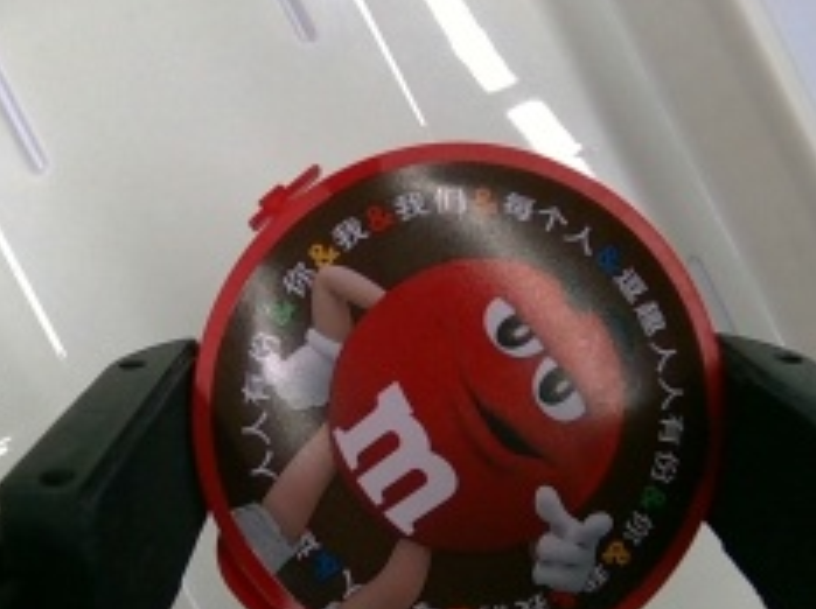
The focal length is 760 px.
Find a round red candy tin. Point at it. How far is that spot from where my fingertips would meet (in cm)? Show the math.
Where the fingertips would meet: pixel (447, 376), depth ≈ 11.2 cm
Round red candy tin: pixel (457, 393), depth ≈ 8.2 cm
Forward = object depth - fingertip depth = 8.2 - 11.2 = -3.0 cm
Right of the fingertips ≈ -0.1 cm
Down from the fingertips ≈ 0.0 cm
Straight-line distance = √(forward² + right² + down²) = √((-3.0)² + (-0.1)² + 0.0²) = 3.0 cm
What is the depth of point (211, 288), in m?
0.164
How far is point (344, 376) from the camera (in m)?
0.083
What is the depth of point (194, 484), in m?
0.087
